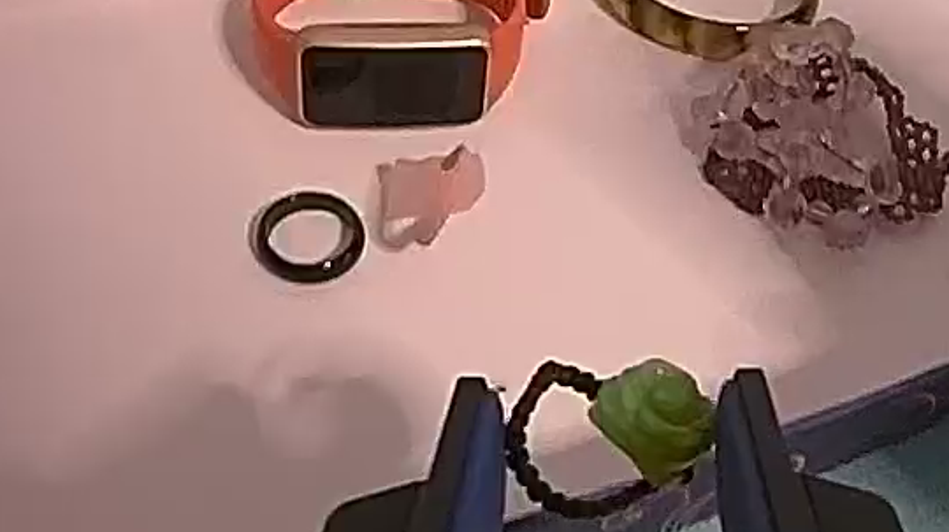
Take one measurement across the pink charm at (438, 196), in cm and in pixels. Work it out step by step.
Actual size ≈ 2.3 cm
Edge pixels: (378, 209), (483, 188)
Size in pixels = √((483 − 378)² + (209 − 188)²) = 107 px
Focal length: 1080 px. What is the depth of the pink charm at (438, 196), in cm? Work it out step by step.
Distance = focal length × actual size / size in pixels = 1080 × 2.3 / 107 = 23.2 cm
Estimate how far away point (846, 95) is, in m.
0.26
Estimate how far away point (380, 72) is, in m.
0.23
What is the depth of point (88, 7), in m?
0.25
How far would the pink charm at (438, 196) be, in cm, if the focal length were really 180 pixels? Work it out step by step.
Distance = focal length × actual size / size in pixels = 180 × 2.3 / 107 = 3.9 cm
